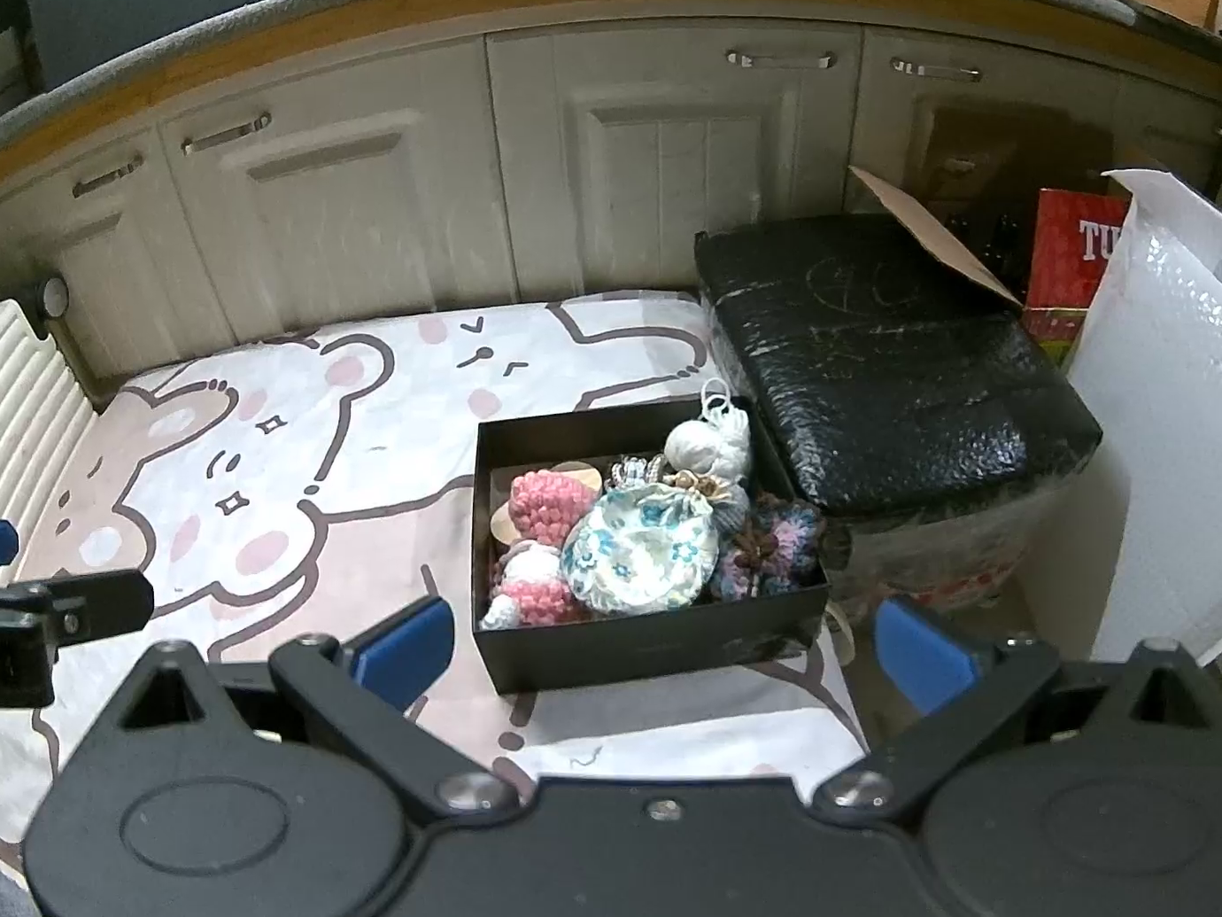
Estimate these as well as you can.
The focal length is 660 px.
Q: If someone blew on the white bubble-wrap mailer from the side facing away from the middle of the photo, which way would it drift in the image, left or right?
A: left
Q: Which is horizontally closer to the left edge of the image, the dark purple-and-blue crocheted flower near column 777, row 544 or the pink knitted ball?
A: the pink knitted ball
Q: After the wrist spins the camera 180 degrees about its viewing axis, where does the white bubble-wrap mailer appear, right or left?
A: left
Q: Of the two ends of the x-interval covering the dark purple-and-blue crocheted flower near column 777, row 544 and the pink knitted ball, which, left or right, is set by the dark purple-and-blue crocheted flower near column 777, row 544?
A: right
